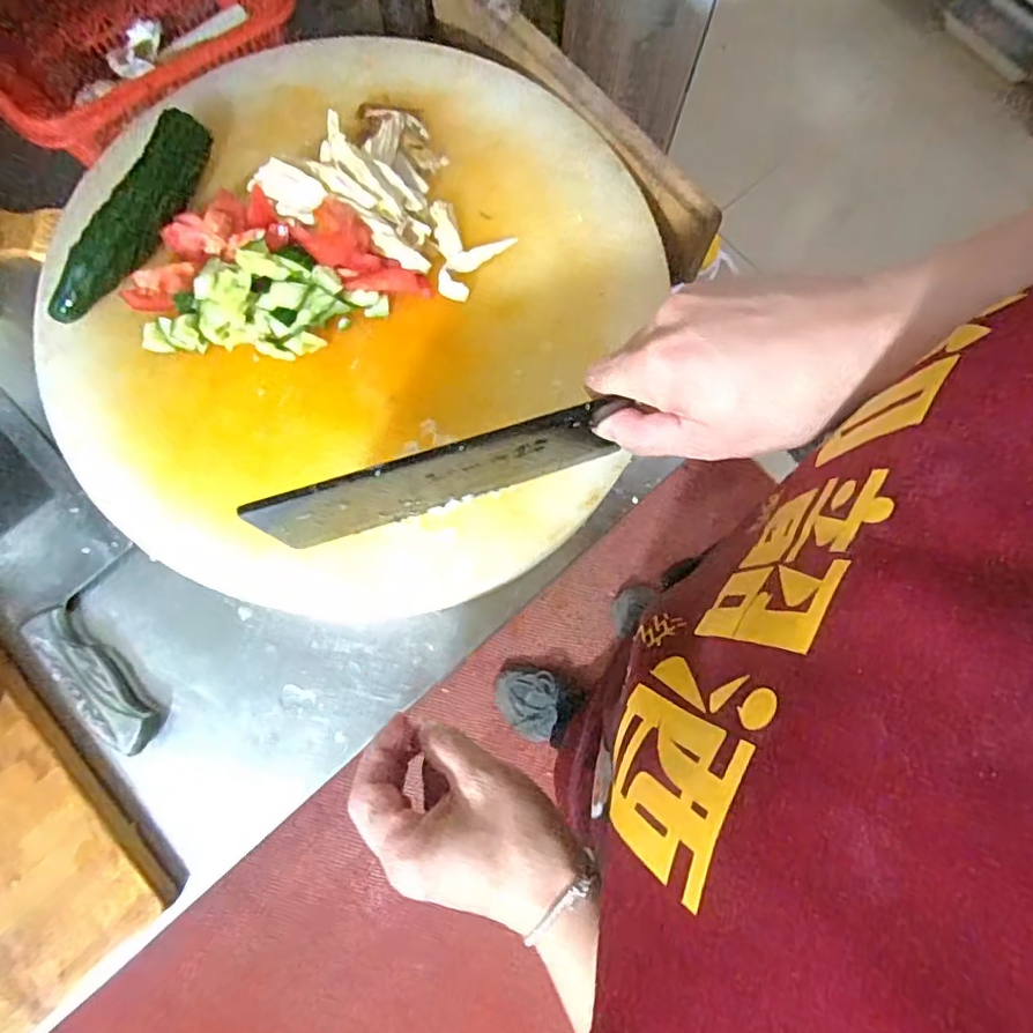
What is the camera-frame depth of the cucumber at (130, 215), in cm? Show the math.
Edges: (200, 121), (64, 323)
True size parallel to the image plane ≈ 15.5 cm
Size in pixels = √((200 − 64)² + (323 − 121)²) = 244 px
Focal length ≈ 650 px
Distance from the camera = focal length × true size / size in pixels = 650 × 15.5 / 244 = 41.3 cm
